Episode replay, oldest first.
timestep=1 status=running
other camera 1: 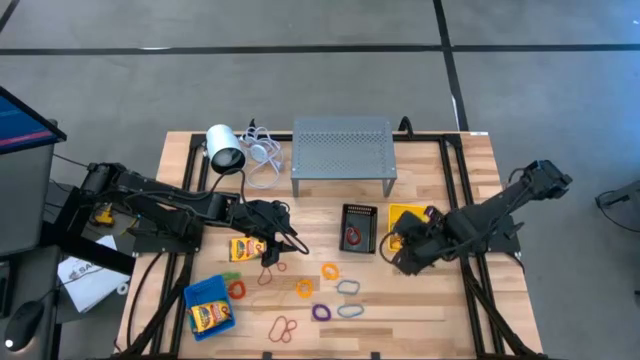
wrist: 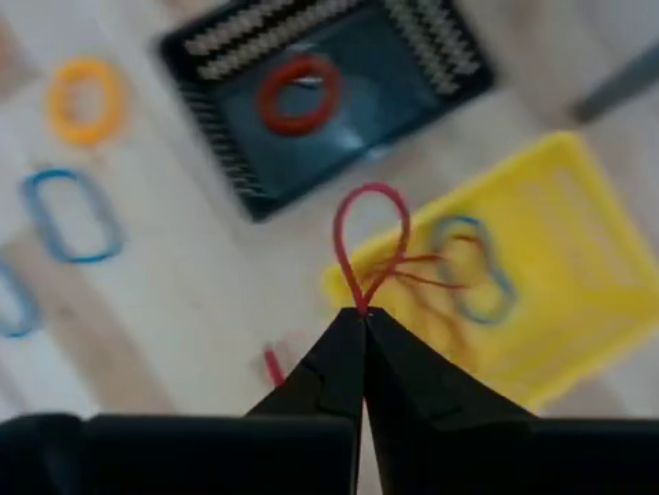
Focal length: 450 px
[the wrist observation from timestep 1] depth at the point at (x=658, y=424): 3.5 cm.
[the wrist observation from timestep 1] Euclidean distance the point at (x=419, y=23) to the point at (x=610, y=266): 17.9 cm.
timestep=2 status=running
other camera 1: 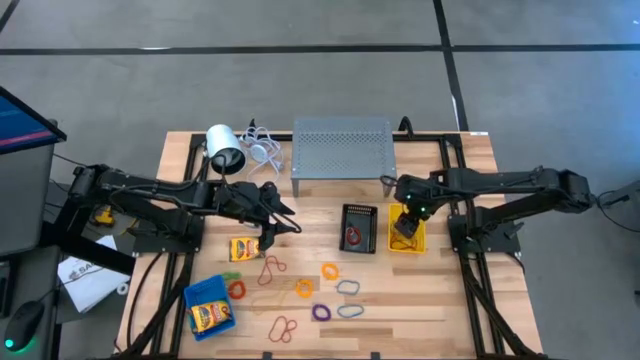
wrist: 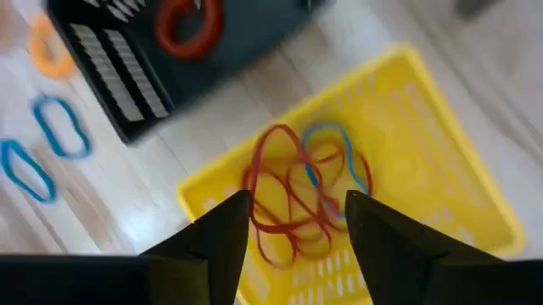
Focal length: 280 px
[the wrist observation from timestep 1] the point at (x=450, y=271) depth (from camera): 28.3 cm.
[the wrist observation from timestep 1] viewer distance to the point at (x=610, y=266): 25.2 cm.
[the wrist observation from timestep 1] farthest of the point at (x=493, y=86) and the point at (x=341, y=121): The point at (x=341, y=121).
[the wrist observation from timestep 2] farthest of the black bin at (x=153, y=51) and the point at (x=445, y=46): The black bin at (x=153, y=51).
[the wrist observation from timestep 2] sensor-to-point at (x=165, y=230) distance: 24.7 cm.
